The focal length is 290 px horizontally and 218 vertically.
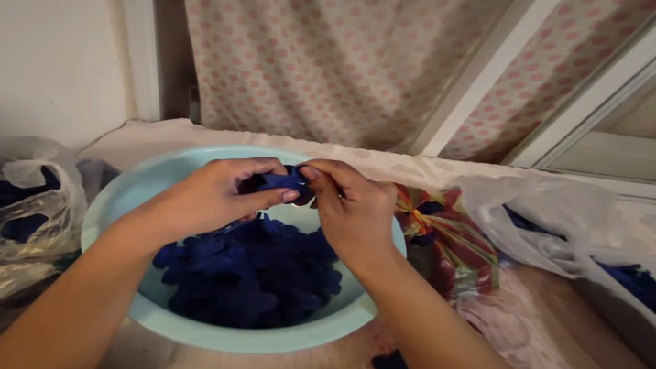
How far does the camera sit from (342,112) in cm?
90.1

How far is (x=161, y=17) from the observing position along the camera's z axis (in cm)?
62.4

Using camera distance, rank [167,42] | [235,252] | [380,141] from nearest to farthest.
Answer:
[235,252] < [167,42] < [380,141]

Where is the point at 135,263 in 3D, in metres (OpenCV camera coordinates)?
(-0.127, 0.071, 0.175)

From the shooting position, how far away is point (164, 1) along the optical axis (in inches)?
22.75

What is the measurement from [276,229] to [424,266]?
189 millimetres

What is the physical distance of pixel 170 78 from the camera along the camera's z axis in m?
0.789

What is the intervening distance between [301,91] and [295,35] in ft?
0.607

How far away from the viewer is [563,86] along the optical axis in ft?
2.959

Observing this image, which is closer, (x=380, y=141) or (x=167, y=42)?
(x=167, y=42)

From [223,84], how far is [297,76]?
21.5 cm

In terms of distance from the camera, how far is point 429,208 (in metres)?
0.537

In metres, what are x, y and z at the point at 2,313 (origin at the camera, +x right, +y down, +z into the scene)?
(-0.288, 0.156, 0.212)

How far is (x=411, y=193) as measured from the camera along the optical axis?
510 millimetres

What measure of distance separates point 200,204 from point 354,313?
0.594 ft

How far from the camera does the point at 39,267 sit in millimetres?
231

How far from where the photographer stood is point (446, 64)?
0.795 meters

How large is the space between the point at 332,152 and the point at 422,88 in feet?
1.140

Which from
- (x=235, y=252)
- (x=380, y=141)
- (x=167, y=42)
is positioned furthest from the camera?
(x=380, y=141)

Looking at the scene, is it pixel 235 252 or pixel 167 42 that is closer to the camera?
pixel 235 252

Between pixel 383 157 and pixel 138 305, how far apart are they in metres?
0.691

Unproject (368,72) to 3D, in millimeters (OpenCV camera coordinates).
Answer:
(103, -391, 764)
